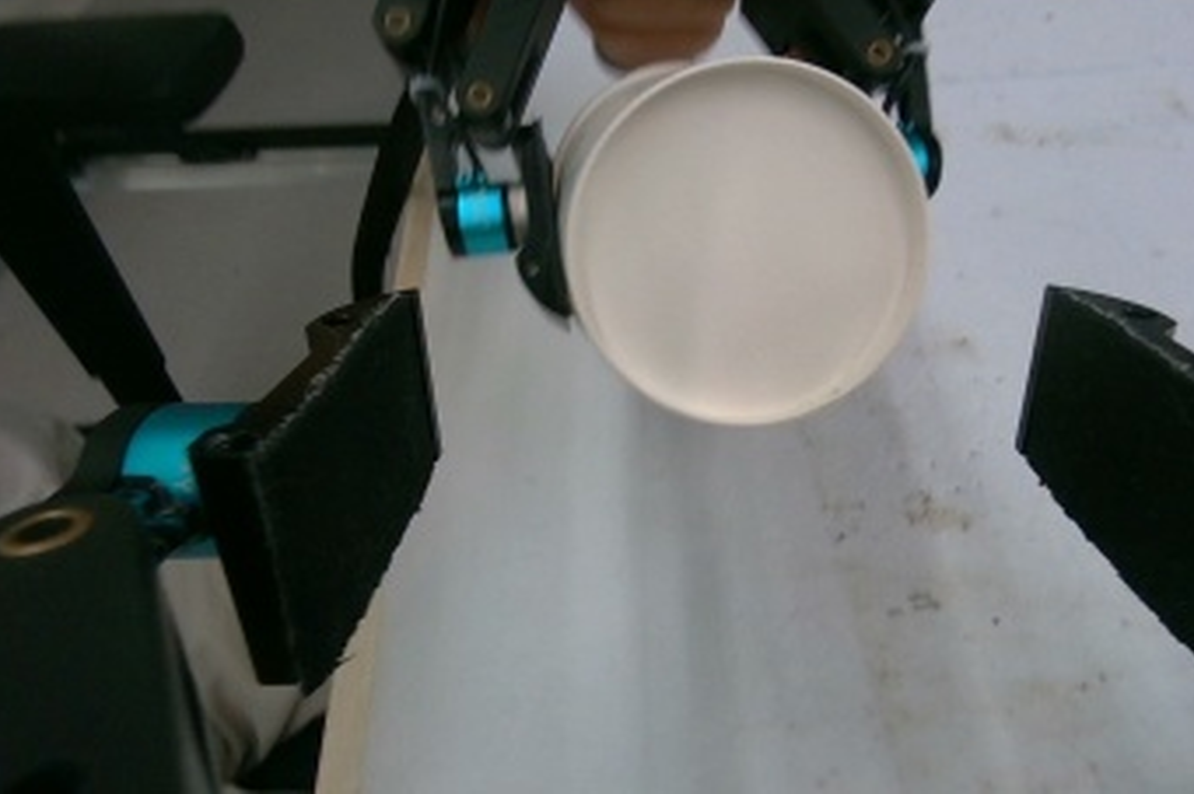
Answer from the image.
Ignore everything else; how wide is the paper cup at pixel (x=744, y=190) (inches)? 2.2 inches.
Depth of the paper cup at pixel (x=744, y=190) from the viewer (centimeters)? 11.5 centimeters.
